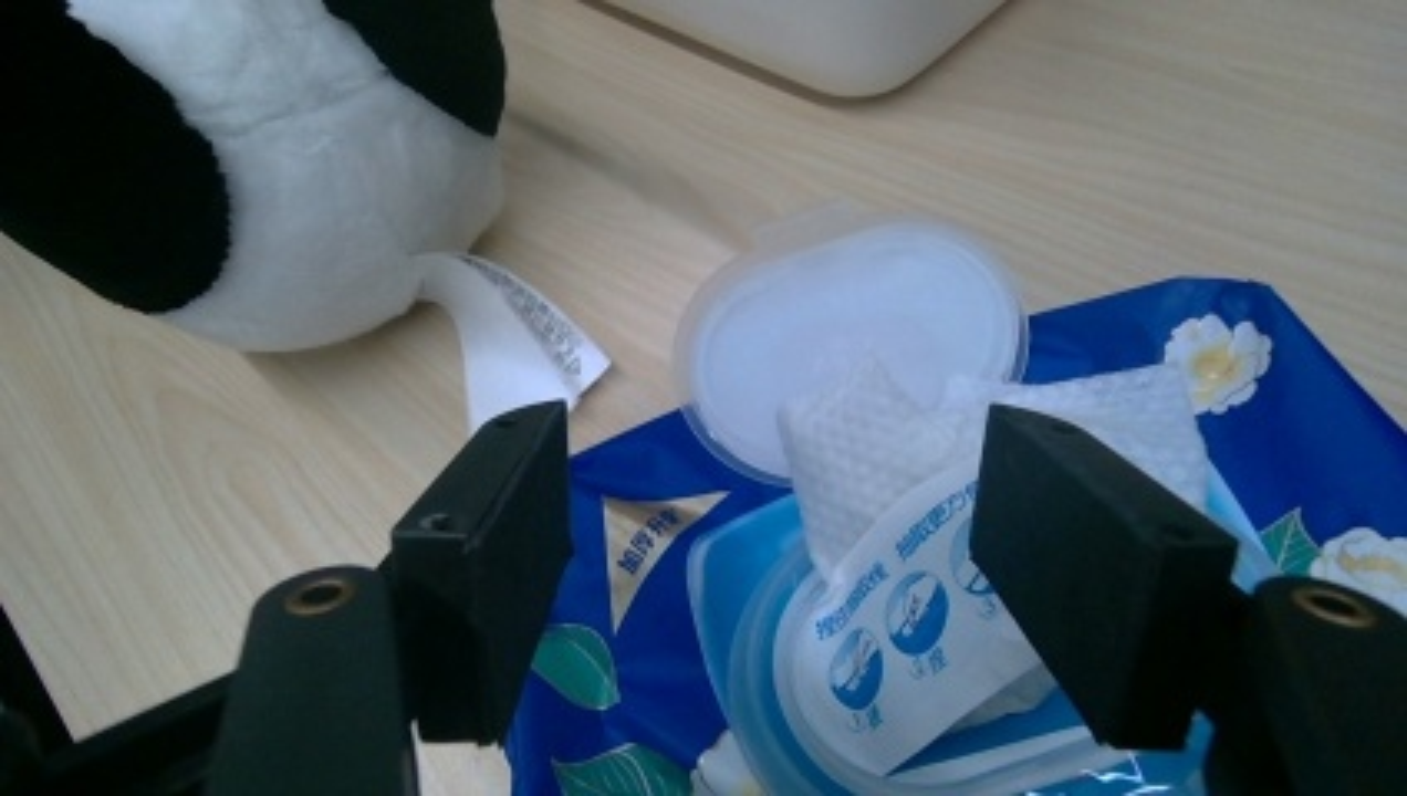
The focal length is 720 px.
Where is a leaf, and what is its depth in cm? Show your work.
Location: (572, 661)
Edges: (566, 698), (597, 636)
Size in pixels = √((597 − 566)² + (698 − 636)²) = 69 px
True size ≈ 1.3 cm
Distance from the camera = focal length × true size ÷ size in pixels = 720 × 1.3 ÷ 69 = 13.6 cm
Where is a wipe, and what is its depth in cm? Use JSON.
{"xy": [907, 661], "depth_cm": 12.6}
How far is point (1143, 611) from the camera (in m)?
0.07
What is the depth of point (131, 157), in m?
0.18
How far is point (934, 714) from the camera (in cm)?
12.0
